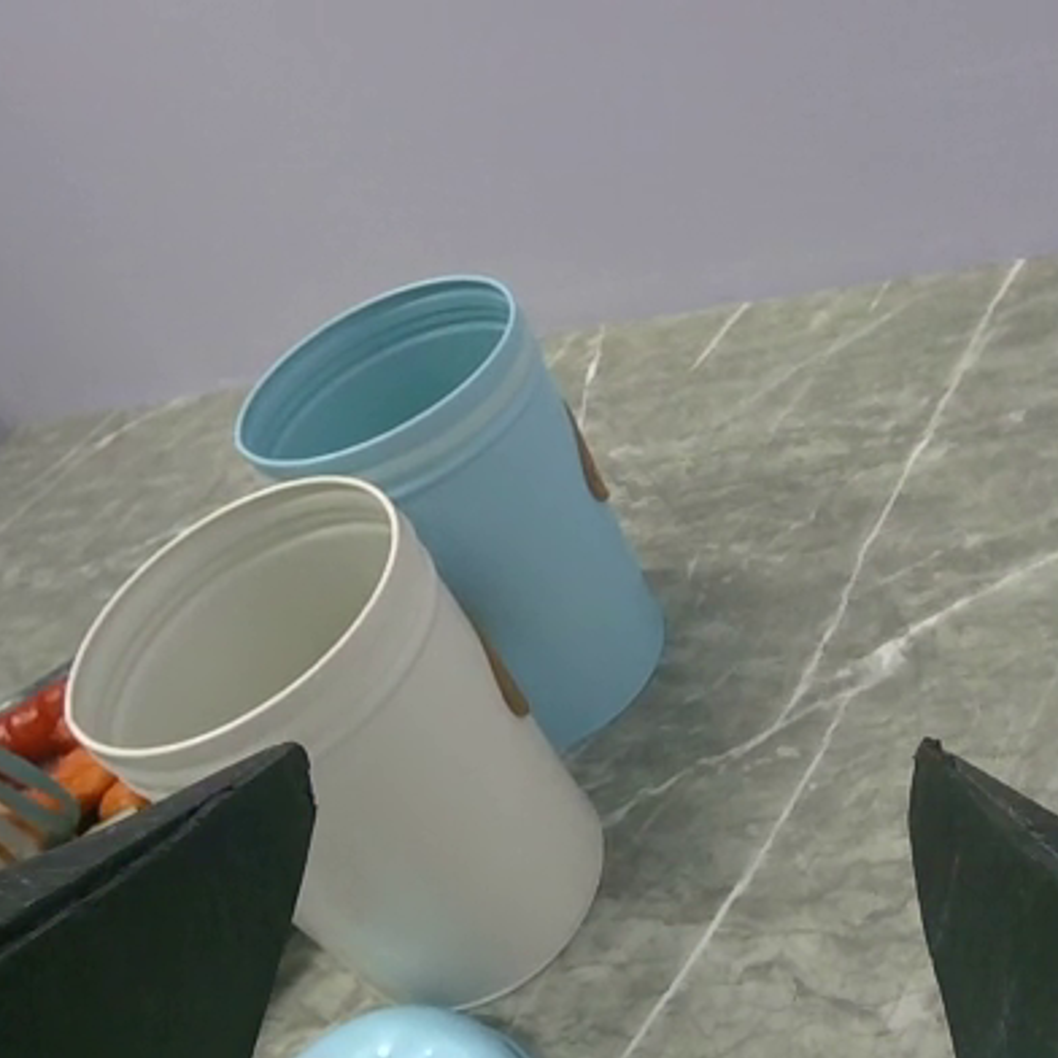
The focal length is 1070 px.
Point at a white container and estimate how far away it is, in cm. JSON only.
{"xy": [300, 619], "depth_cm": 35.3}
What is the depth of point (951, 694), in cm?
38.2
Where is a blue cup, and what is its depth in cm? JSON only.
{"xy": [527, 514], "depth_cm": 36.8}
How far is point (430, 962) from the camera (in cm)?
34.0
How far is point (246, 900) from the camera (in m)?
0.126
